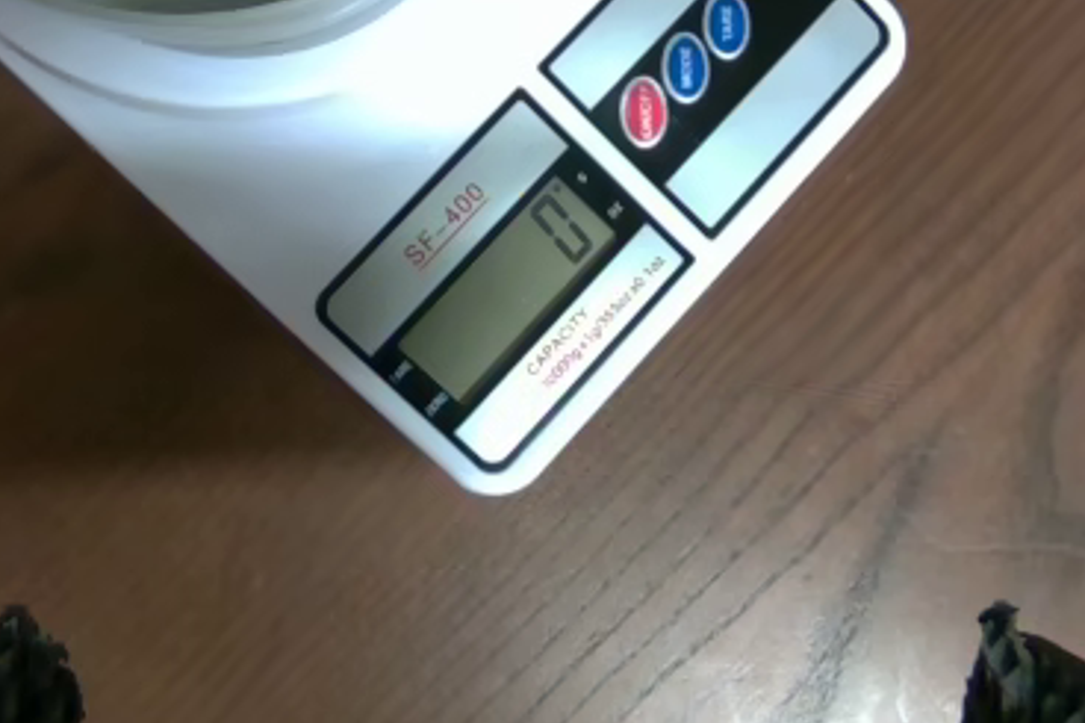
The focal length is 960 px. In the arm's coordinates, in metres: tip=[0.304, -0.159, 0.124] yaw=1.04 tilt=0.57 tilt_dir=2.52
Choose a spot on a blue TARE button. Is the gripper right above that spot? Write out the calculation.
Blue TARE button: at (726, 16)
Going straight down, the gripper lands at: (491, 554)
Error right in the image ≈ 0.051 m
Error up in the image ≈ 0.124 m
Image right, in the arm's axes = (cos(yaw), sin(yaw)) = (cos(1.04), sin(1.04)) = (0.506, 0.862)
Image up, in the arm's axes = (-sin(yaw), cos(yaw)) = (-0.862, 0.506)
Move = error right · image right + error up · image up = 0.051 · (0.506, 0.862) + 0.124 · (-0.862, 0.506) = (-0.081, 0.107) m
New position = tip + move = (0.304, -0.159) + (-0.081, 0.107) = (0.223, -0.052) m
Distance to move = √((-0.081)² + 0.107²) = 0.134 m
Lined up (within 0.02 m)? 0.134 ≥ 0.02, so no
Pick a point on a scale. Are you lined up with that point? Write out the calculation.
Scale: at (476, 178)
Going straight down, the gripper lands at: (491, 554)
Error right in the image ≈ -0.005 m
Error up in the image ≈ 0.084 m
Image right, in the arm's axes = (cos(yaw), sin(yaw)) = (cos(1.04), sin(1.04)) = (0.506, 0.862)
Image up, in the arm's axes = (-sin(yaw), cos(yaw)) = (-0.862, 0.506)
Move = error right · image right + error up · image up = -0.005 · (0.506, 0.862) + 0.084 · (-0.862, 0.506) = (-0.075, 0.038) m
New position = tip + move = (0.304, -0.159) + (-0.075, 0.038) = (0.229, -0.121) m
Distance to move = √((-0.075)² + 0.038²) = 0.084 m
Lined up (within 0.02 m)? 0.084 ≥ 0.02, so no
